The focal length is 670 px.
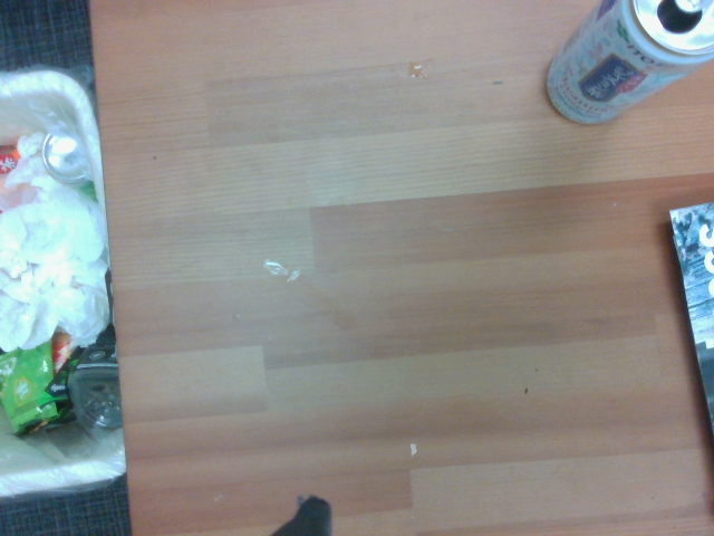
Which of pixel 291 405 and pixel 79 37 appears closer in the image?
pixel 291 405

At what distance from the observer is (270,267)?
1.421 feet

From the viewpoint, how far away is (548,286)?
0.431 meters

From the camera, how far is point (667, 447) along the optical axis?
42.8 cm

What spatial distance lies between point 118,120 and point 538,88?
0.269m

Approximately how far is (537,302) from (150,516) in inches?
11.00

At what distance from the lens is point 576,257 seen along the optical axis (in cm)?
43.2

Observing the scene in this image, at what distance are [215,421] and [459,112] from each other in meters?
0.251

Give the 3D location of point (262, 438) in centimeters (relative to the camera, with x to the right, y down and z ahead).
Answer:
(-6.1, 11.2, 43.0)

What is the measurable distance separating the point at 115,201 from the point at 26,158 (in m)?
0.398

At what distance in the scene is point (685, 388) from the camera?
429 millimetres

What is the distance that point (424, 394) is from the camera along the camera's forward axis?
430mm

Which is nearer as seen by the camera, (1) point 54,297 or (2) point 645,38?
(2) point 645,38

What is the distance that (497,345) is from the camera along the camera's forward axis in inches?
16.95

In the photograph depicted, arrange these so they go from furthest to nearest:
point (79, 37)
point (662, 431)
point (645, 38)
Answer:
point (79, 37) > point (662, 431) > point (645, 38)

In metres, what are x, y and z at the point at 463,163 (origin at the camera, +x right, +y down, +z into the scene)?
(0.067, -0.063, 0.434)

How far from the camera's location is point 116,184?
1.429 feet
